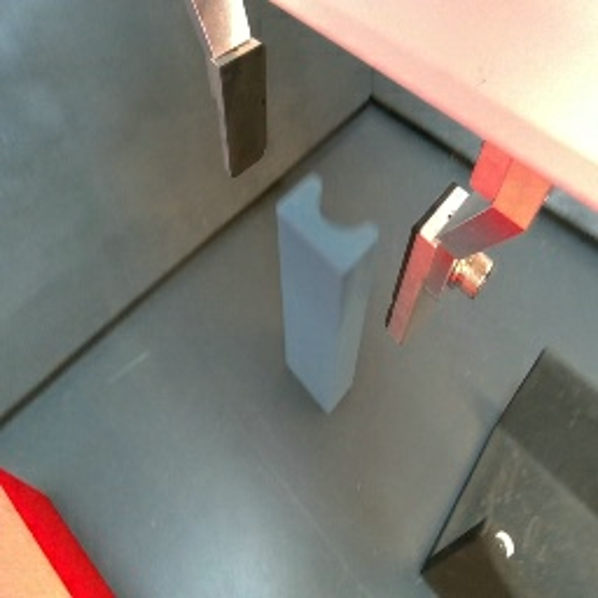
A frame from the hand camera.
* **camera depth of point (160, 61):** 25 cm
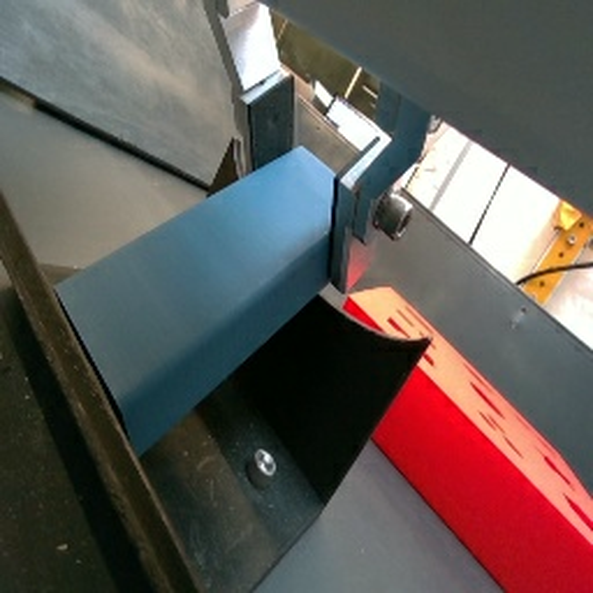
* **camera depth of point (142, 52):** 35 cm
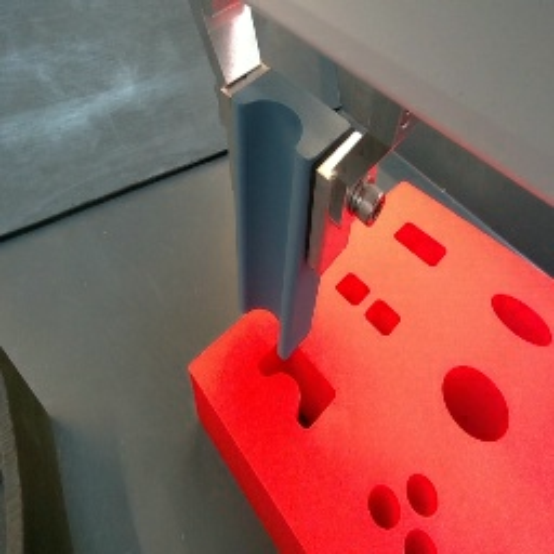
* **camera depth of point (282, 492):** 16 cm
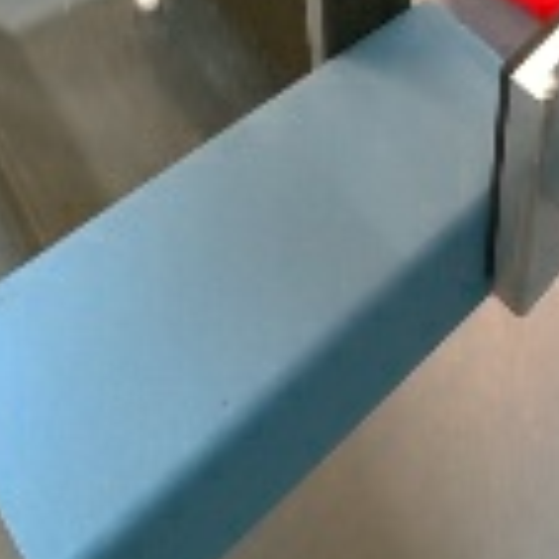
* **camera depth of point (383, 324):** 13 cm
